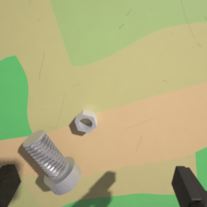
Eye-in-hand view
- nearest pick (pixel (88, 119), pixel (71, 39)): Pixel (71, 39)
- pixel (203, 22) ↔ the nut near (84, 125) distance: 11 cm
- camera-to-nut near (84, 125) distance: 14 cm
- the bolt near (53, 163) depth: 13 cm
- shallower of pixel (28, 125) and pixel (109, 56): Pixel (109, 56)
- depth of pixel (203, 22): 11 cm
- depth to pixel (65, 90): 13 cm
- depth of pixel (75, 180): 14 cm
